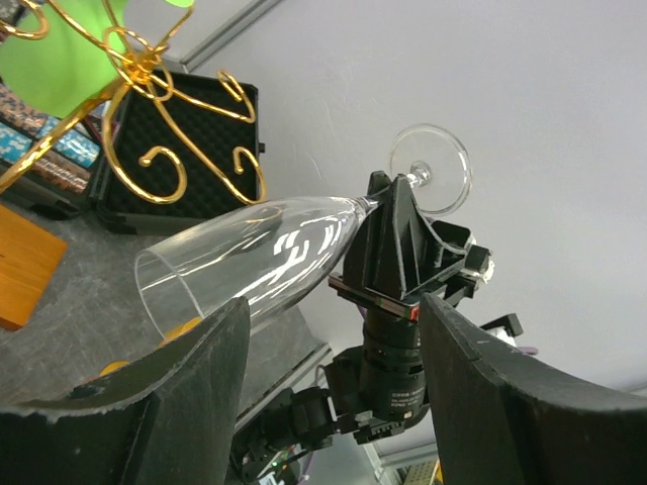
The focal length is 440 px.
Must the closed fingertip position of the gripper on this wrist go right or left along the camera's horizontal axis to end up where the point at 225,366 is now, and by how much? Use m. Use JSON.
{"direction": "left", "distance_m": 0.030}

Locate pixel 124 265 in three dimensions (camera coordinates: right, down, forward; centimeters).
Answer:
(-28.2, 3.2, 63.1)

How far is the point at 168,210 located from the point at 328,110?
17.90 inches

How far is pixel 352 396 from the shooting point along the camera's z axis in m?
0.387

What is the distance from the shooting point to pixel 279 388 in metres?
0.795

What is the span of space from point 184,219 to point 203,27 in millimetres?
576

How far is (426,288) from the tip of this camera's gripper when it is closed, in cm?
17.2

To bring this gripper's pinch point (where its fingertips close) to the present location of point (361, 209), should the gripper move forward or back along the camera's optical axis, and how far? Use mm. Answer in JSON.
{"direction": "forward", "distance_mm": 102}

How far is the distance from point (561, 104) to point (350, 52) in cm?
41.9

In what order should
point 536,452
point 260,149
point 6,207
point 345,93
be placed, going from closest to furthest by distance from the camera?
point 536,452 → point 6,207 → point 260,149 → point 345,93

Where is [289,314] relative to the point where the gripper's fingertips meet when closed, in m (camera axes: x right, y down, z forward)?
(-0.076, 0.134, 0.783)

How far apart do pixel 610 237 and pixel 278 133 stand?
0.692 metres

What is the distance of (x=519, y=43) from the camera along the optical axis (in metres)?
0.768

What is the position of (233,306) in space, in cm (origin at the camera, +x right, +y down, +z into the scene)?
(-2.5, 1.8, 12.4)

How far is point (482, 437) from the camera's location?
81 millimetres

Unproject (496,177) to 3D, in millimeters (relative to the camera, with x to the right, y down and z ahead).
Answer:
(329, -124, 813)

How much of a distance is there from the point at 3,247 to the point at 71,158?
0.463ft

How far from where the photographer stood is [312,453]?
79.2 cm

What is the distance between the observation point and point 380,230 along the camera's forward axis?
0.285m

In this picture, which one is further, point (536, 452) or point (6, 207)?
point (6, 207)

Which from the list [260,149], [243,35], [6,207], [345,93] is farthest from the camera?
[243,35]

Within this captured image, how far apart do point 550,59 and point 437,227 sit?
0.549 meters

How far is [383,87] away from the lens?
0.875m

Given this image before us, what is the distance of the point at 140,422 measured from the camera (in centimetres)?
6.5

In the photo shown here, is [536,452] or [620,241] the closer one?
[536,452]

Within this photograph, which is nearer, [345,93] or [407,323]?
[407,323]

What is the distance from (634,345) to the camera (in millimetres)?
759
